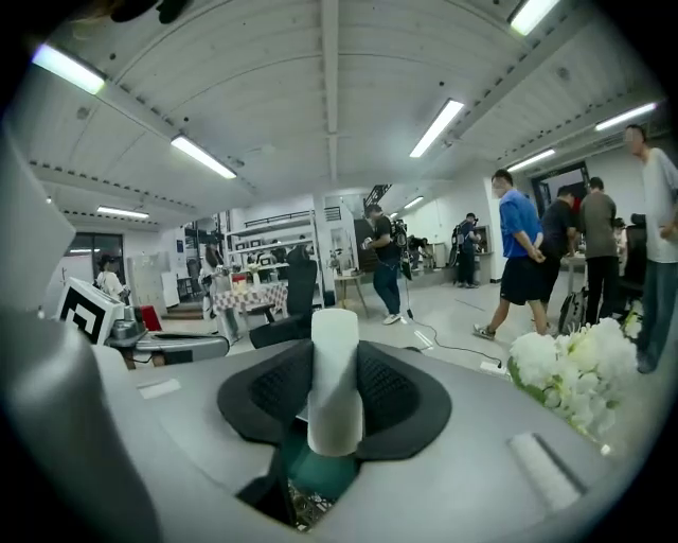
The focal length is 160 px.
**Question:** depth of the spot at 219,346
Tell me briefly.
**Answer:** Roughly 0.14m from the viewpoint.

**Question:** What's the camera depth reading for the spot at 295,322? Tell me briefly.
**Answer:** About 1.08m.

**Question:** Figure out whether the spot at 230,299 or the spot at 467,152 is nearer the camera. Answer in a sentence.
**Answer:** That would be the spot at 230,299.

